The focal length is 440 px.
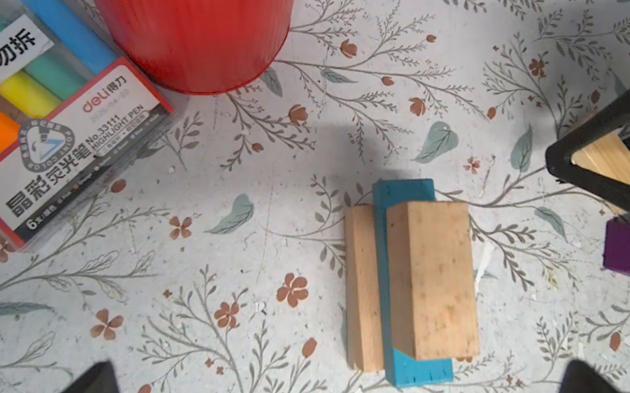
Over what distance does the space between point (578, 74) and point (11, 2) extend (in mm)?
354

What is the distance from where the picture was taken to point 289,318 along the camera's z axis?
0.25 meters

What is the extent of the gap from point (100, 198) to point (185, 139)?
0.05 meters

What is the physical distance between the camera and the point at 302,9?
10.76 inches

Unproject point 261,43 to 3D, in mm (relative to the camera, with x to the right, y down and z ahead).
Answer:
(-27, -74, 223)

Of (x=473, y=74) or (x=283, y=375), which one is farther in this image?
(x=473, y=74)

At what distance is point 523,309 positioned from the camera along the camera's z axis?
0.27m

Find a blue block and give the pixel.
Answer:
(417,368)

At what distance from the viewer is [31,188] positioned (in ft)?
0.73

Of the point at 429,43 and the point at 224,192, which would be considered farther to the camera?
the point at 429,43

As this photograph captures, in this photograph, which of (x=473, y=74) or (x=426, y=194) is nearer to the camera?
(x=426, y=194)

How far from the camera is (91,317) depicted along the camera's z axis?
0.24 metres

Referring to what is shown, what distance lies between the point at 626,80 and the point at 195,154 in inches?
12.04

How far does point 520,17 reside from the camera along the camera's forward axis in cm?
29.9

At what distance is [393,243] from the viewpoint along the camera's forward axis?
209mm

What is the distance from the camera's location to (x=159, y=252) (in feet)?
0.80

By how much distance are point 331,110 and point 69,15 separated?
0.15m

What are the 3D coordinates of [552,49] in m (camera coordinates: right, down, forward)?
(0.170, -0.099, 0.300)
